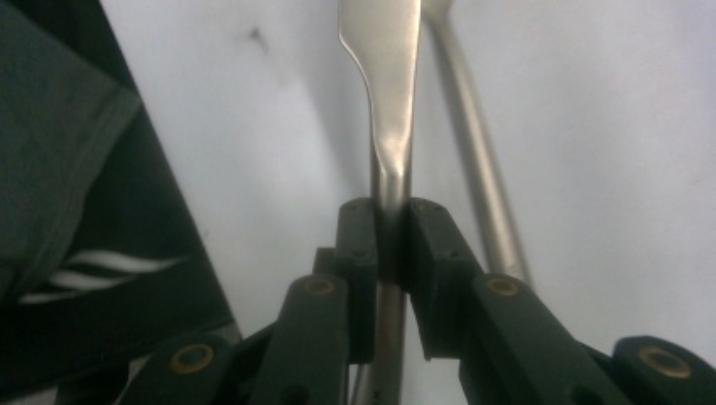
Query: At what distance from the camera does the knife near <389, 93> appear in centimeters?
Result: Somewhere near 8.7 centimetres.
Query: At what distance from the camera does the surface at <343, 105> appear in centimeters?
Result: Somewhere near 13.3 centimetres.
Query: At what distance from the camera does the surface at <92, 235> appear in centimeters?
Result: Somewhere near 20.3 centimetres.
Query: At what distance from the camera does the surface at <37, 117> appear in centimeters?
Result: Somewhere near 17.3 centimetres.
Query: At what distance from the camera does the surface at <446, 307> appear in centimeters?
Result: Somewhere near 7.3 centimetres.
Query: At what distance from the camera does the surface at <593, 257> appear in centimeters?
Result: Somewhere near 13.8 centimetres.
Query: From this vantage point, how far off is the surface at <41, 321> in centimeters?
Result: Estimated at 21.2 centimetres.
Query: From the camera's point of view, is the surface at <461, 58> more than 20 centimetres away?
Result: no
